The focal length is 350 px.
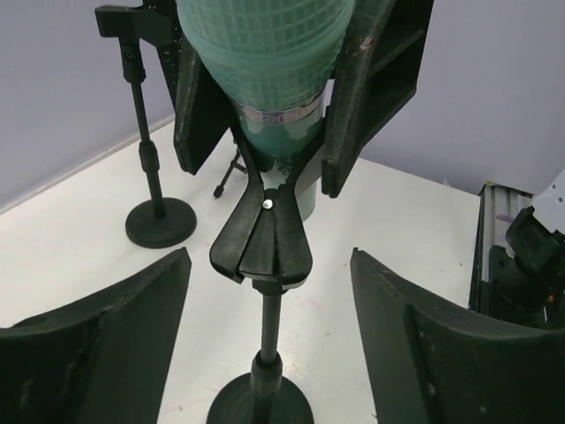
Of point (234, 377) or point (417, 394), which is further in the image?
point (234, 377)

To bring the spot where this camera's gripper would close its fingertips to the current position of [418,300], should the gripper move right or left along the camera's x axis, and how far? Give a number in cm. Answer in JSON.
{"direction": "right", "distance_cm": 4.1}

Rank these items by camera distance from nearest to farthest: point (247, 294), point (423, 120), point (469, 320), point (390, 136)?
point (469, 320)
point (247, 294)
point (423, 120)
point (390, 136)

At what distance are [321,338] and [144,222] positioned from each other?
321mm

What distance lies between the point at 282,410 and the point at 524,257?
344mm

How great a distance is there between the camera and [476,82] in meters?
0.630

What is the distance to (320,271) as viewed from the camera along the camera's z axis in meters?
0.515

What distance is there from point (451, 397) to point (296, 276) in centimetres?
7.3

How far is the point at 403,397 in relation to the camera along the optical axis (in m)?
0.087

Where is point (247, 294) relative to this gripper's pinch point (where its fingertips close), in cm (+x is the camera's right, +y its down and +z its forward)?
(-4.4, 8.8, 32.4)

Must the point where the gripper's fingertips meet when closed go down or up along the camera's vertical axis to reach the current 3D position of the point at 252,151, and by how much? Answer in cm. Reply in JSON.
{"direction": "up", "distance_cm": 4.4}

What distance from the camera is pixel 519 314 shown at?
1.544ft

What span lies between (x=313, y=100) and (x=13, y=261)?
0.551m

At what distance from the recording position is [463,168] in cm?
73.0

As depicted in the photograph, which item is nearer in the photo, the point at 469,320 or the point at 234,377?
the point at 469,320

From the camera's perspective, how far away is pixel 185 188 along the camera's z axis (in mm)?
638

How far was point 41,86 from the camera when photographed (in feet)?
1.843

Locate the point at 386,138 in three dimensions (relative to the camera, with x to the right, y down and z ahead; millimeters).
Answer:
(226, -173, 767)

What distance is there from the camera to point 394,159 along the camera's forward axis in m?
0.785

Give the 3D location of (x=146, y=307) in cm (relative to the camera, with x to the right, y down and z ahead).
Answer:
(-4.2, 2.8, 10.4)

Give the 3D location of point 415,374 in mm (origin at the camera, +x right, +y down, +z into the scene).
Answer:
(30, 36, 79)

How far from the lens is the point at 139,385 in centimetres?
9.8

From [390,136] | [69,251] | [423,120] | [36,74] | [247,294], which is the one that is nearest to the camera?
[247,294]

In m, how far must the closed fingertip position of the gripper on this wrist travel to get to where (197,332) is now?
0.319

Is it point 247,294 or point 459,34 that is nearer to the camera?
point 247,294

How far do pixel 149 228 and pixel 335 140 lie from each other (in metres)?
0.492

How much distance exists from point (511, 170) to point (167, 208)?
2.191ft
